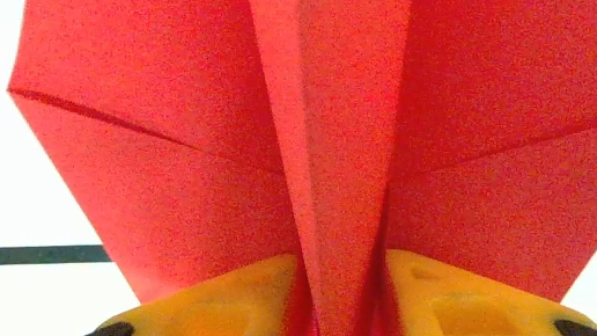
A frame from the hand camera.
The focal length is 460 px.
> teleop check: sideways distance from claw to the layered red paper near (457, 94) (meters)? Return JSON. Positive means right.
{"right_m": 0.020}
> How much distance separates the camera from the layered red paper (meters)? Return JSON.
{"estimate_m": 0.079}
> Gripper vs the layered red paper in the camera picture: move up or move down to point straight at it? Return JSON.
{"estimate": "up"}
